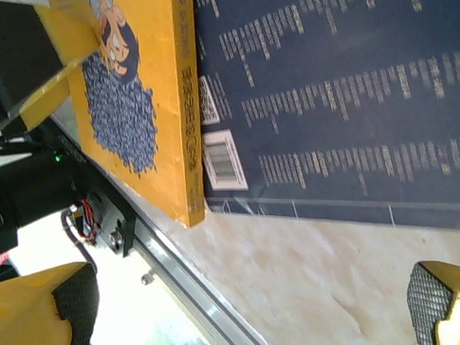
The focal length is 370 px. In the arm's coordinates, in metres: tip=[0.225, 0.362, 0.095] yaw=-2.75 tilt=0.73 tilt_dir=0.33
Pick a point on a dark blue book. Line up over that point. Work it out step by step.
Dark blue book: at (375, 50)
Spot straight below the gripper: (383, 170)
Gap right in the picture ≈ -0.009 m
Gap up in the picture ≈ 0.046 m
Picture right, in the arm's axes = (cos(yaw), sin(yaw)) = (cos(-2.75), sin(-2.75)) = (-0.924, -0.382)
Picture up, in the arm's axes = (-sin(yaw), cos(yaw)) = (0.382, -0.924)
Move = gap right * picture right + gap up * picture up = -0.009 * (-0.924, -0.382) + 0.046 * (0.382, -0.924) = (0.026, -0.039) m
New position = tip + move = (0.225, 0.362) + (0.026, -0.039) = (0.251, 0.323) m
Length of the move = sqrt(0.026^2 + (-0.039)^2) = 0.047 m
Lined up to begin with (within 0.02 m)? 0.047 >= 0.02, so no
